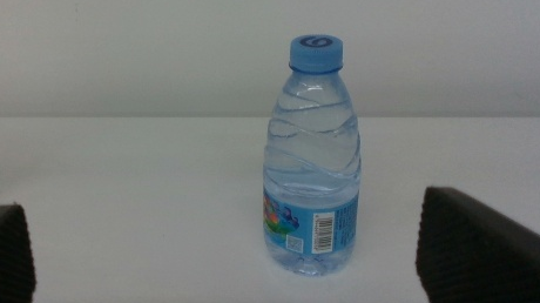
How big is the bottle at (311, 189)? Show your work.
Real size ~ 16.4 cm
Endpoints: (311, 35), (311, 275)
Apparent size = 275 - 35 = 240 px
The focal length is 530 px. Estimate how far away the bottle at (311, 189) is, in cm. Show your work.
Distance from the camera = focal length * real size / apparent size = 530 * 16.4 / 240 = 36.2 cm
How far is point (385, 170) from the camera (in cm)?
49.9
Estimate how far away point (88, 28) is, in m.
0.639
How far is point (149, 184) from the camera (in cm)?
48.9
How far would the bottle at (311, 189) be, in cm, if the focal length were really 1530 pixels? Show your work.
Distance from the camera = focal length * real size / apparent size = 1530 * 16.4 / 240 = 104.5 cm
